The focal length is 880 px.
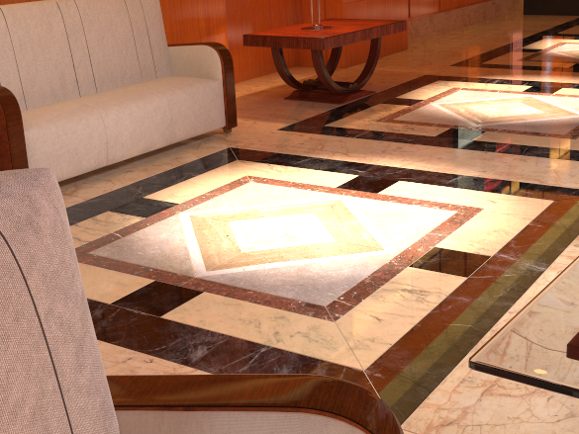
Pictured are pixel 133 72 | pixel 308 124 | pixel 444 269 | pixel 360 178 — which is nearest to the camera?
pixel 444 269

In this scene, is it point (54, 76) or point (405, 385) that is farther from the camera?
point (54, 76)

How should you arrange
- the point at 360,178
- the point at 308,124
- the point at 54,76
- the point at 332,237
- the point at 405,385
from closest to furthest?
the point at 405,385, the point at 332,237, the point at 360,178, the point at 54,76, the point at 308,124

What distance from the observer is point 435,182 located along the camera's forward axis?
443cm

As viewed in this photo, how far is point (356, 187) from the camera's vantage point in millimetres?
4418

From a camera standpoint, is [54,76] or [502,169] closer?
[502,169]

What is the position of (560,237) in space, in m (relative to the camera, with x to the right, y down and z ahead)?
(1.12, 0.08, 3.60)

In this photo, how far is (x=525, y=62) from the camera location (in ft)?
26.0

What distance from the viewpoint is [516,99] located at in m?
6.35

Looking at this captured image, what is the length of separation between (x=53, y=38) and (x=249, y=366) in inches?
115

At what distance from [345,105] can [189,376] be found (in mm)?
5140

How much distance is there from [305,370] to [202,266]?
964 millimetres

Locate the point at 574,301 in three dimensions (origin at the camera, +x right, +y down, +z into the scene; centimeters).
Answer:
(60, 18, 185)

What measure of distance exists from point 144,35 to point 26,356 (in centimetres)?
464

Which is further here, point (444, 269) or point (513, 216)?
point (513, 216)

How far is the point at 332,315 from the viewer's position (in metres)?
3.00

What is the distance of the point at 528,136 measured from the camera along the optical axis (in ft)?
17.2

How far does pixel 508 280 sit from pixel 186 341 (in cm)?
119

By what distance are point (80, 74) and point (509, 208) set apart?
2590mm

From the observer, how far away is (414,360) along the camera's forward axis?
8.76ft

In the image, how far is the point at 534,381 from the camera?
1.55 m

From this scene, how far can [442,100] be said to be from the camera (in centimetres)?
644

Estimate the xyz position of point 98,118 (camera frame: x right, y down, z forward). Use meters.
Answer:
(-1.03, -0.53, 4.70)
